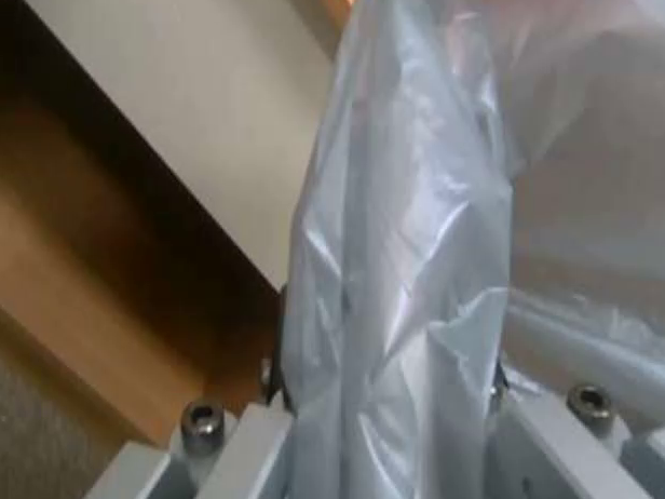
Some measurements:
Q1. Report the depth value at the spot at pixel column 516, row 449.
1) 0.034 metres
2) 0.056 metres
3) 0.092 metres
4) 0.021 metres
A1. 3

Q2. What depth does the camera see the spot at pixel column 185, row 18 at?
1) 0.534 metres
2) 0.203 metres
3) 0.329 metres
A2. 3

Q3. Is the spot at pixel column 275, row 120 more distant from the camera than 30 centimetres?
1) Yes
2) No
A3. 1

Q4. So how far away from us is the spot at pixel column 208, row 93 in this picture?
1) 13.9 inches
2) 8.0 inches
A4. 1

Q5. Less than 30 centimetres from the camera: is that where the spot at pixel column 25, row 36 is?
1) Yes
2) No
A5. 2

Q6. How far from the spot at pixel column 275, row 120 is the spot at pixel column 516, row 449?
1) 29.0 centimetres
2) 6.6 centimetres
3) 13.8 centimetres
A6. 1

